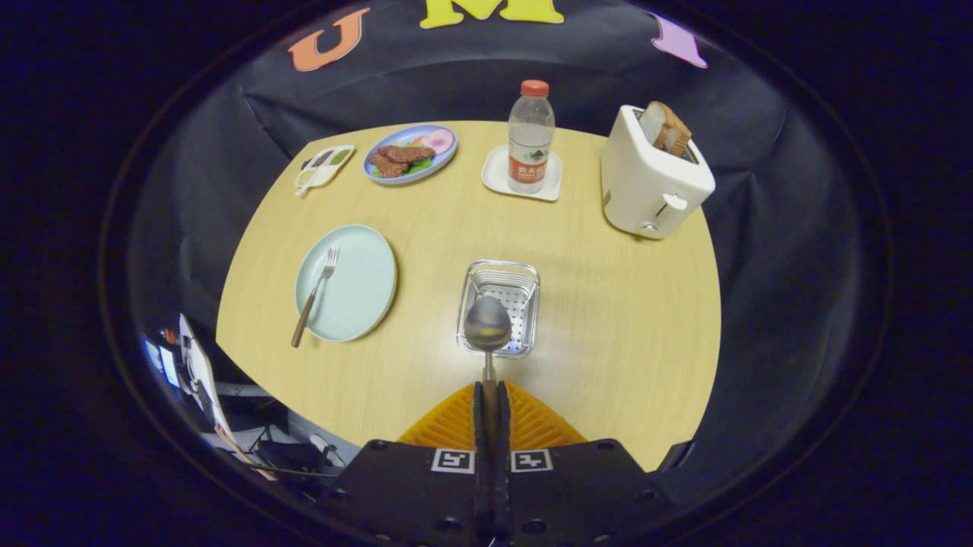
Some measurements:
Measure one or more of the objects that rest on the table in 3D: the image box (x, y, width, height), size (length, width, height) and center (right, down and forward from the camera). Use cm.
light green plate: [295, 225, 102, 117]; [22.1, 20.6, 1.8]; [-23.9, 1.7, 35.1] cm

